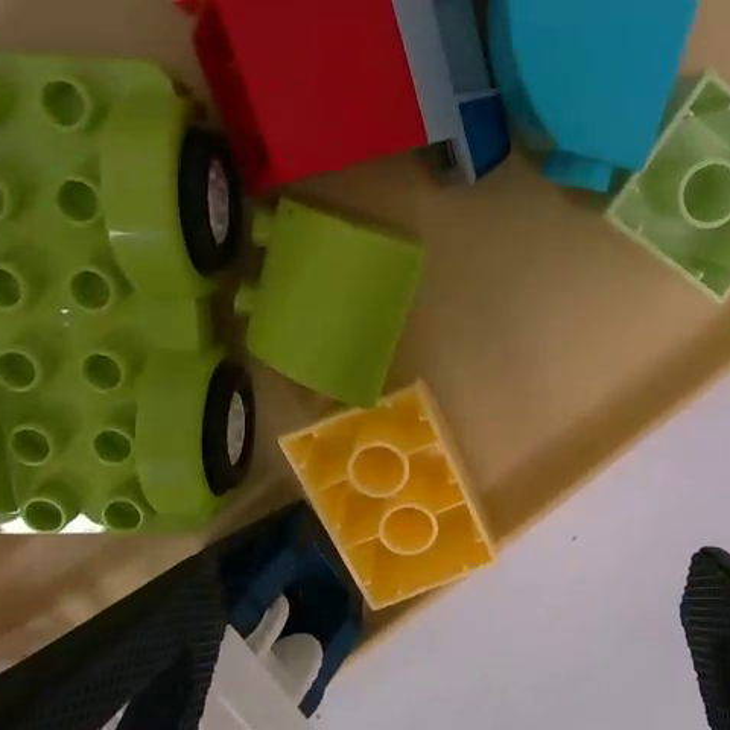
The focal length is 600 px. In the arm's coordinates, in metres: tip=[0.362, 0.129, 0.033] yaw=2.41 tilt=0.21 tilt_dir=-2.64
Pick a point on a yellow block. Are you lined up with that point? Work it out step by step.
Yellow block: at (380, 472)
Where the gripper would land: (443, 482)
Error right in the picture ≈ -0.013 m
Error up in the picture ≈ 0.003 m
Picture right, in the arm's axes = (cos(yaw), sin(yaw)) = (cos(2.41), sin(2.41)) = (-0.744, 0.668)
Picture up, in the arm's axes = (-sin(yaw), cos(yaw)) = (-0.668, -0.744)
Move = error right × picture right + error up × picture up = -0.013 × (-0.744, 0.668) + 0.003 × (-0.668, -0.744) = (0.008, -0.011) m
Target = tip + move = (0.362, 0.129) + (0.008, -0.011) = (0.370, 0.118) m
Length of the move = √(0.008² + (-0.011)²) = 0.014 m
Lined up (within 0.02 m)? 0.014 < 0.02, so yes
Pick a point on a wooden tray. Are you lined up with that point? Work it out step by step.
Wooden tray: at (555, 341)
Where the gripper would land: (443, 482)
Error right in the picture ≈ 0.028 m
Error up in the picture ≈ 0.027 m
Picture right, in the arm's axes = (cos(yaw), sin(yaw)) = (cos(2.41), sin(2.41)) = (-0.744, 0.668)
Picture up, in the arm's axes = (-sin(yaw), cos(yaw)) = (-0.668, -0.744)
Move = error right × picture right + error up × picture up = 0.028 × (-0.744, 0.668) + 0.027 × (-0.668, -0.744) = (-0.039, -0.001) m
Target = tip + move = (0.362, 0.129) + (-0.039, -0.001) = (0.323, 0.128) m
Length of the move = √((-0.039)² + (-0.001)²) = 0.039 m
Lined up (within 0.02 m)? 0.039 ≥ 0.02, so no
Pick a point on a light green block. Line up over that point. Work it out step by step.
Light green block: at (724, 178)
Where the gripper would land: (443, 482)
Error right in the picture ≈ 0.056 m
Error up in the picture ≈ 0.064 m
Picture right, in the arm's axes = (cos(yaw), sin(yaw)) = (cos(2.41), sin(2.41)) = (-0.744, 0.668)
Picture up, in the arm's axes = (-sin(yaw), cos(yaw)) = (-0.668, -0.744)
Move = error right × picture right + error up × picture up = 0.056 × (-0.744, 0.668) + 0.064 × (-0.668, -0.744) = (-0.084, -0.010) m
Target = tip + move = (0.362, 0.129) + (-0.084, -0.010) = (0.278, 0.119) m
Length of the move = √((-0.084)² + (-0.010)²) = 0.085 m
Lined up already (within 0.02 m)? 0.085 ≥ 0.02, so no
